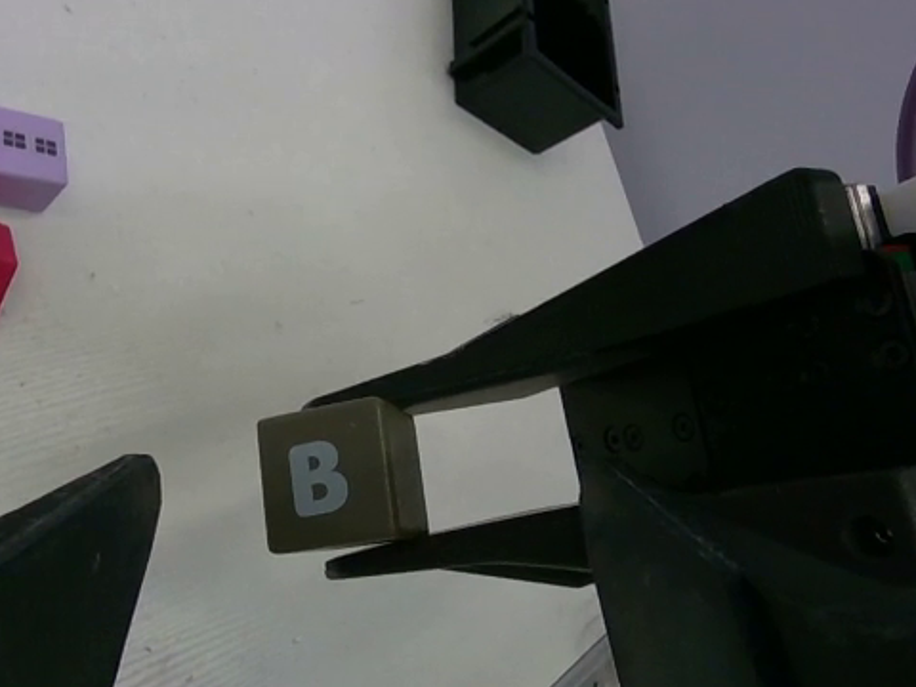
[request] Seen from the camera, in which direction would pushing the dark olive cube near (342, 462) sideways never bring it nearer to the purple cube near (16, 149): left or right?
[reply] Right
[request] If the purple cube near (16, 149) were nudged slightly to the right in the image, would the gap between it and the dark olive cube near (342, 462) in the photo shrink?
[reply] Yes
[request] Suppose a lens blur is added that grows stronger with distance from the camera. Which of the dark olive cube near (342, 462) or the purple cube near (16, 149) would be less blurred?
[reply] The dark olive cube
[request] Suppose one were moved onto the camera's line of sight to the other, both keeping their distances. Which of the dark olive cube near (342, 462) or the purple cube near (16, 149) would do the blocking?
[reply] The dark olive cube
